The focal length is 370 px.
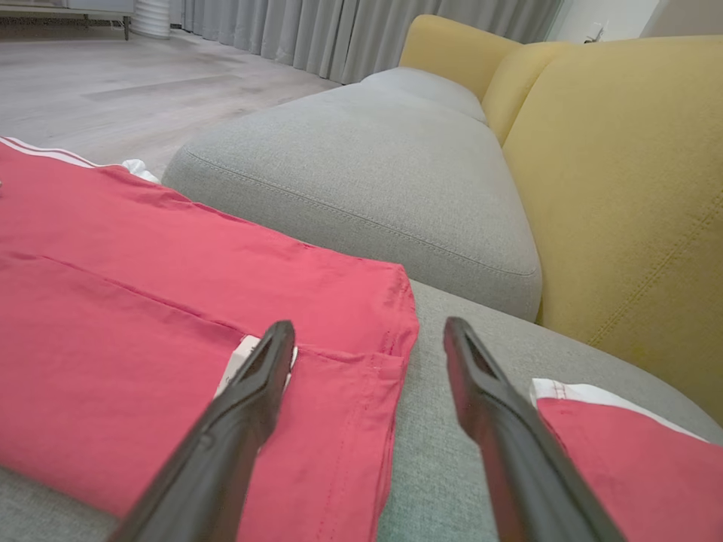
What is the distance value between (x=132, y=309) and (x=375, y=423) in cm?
13.0

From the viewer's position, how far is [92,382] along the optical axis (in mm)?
142

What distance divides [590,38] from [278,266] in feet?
7.29

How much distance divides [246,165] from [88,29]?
2897 mm

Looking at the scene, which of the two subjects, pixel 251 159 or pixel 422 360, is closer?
pixel 422 360

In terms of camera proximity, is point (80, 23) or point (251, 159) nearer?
point (251, 159)

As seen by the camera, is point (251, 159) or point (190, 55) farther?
point (190, 55)

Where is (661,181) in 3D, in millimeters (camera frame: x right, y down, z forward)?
(320, -96, 394)

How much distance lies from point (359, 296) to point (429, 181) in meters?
0.38

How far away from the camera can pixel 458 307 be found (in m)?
0.31

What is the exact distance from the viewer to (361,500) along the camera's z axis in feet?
0.41

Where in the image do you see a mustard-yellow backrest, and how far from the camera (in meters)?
[679,211], 0.362 meters

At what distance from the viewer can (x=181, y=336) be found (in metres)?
0.18

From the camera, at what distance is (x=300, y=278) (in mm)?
254

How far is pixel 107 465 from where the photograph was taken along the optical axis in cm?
11.7

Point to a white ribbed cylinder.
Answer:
(151, 15)

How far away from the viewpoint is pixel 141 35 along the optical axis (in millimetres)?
2730

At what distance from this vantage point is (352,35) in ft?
10.31

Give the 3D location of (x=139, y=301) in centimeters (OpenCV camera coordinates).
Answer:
(-11.2, 1.5, 18.6)
